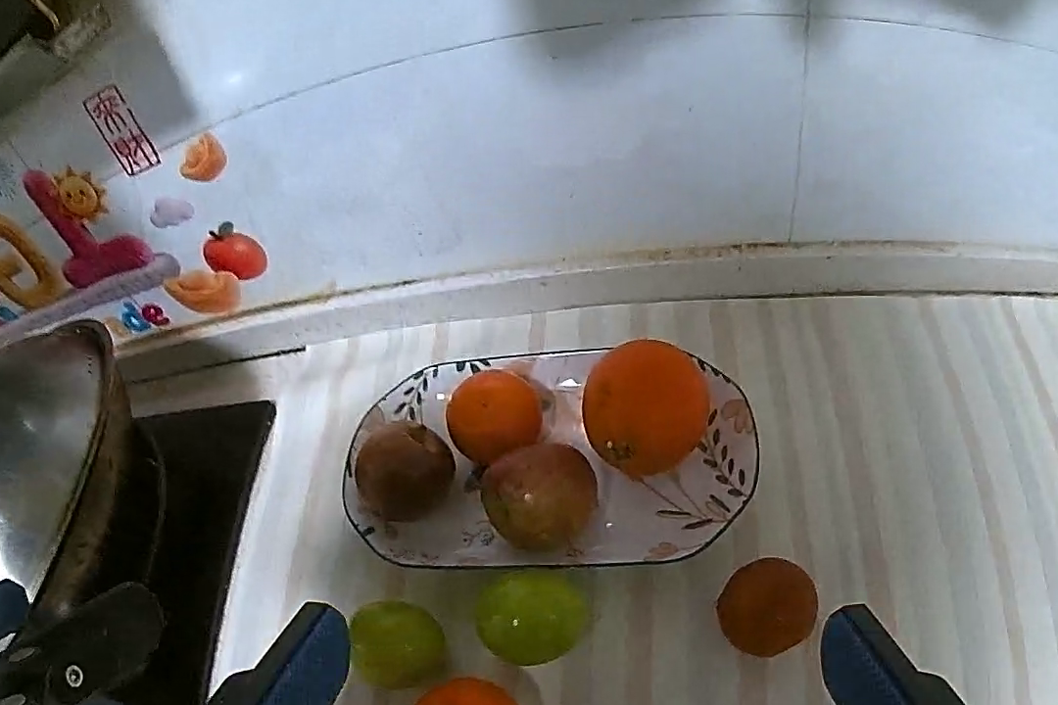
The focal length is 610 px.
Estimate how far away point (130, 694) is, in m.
0.352
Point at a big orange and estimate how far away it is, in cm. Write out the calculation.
Location: (644, 399)
Endpoints: (597, 453), (692, 359)
Size in pixels = √((692 - 597)² + (453 - 359)²) = 134 px
Real size ≈ 7.8 cm
Depth = focal length · real size / size in pixels = 610 · 7.8 / 134 = 35.5 cm
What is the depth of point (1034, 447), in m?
0.356
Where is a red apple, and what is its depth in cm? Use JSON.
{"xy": [230, 250], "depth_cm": 42.6}
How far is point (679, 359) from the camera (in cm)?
34.9
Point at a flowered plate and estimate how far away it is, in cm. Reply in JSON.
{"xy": [671, 515], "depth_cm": 37.1}
